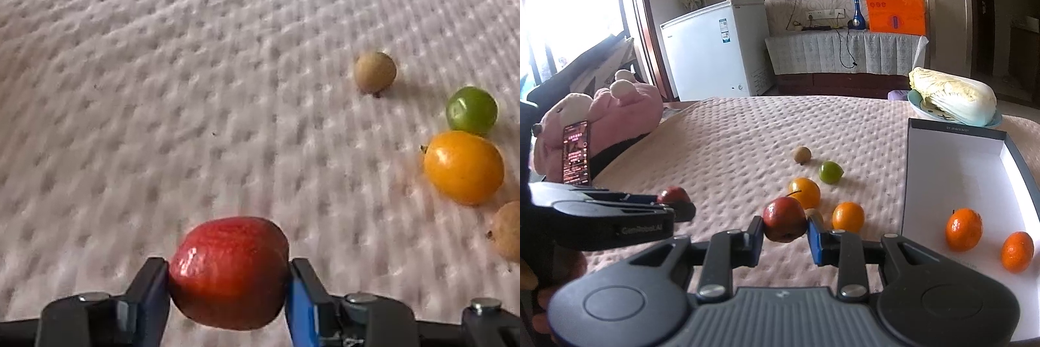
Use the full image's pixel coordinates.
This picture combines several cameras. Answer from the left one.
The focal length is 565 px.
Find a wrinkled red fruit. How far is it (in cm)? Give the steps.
Pixel: (229, 282)
Endpoints: (229, 217), (229, 330)
Size in pixels = 330 - 217 = 113 px
True size ≈ 3.0 cm
Distance from the camera = focal length × true size / size in pixels = 565 × 3.0 / 113 = 15.0 cm
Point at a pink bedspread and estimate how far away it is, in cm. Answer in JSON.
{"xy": [49, 90], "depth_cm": 30.7}
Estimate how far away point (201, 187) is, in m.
0.256
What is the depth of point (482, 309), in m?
0.098
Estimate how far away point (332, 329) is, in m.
0.108
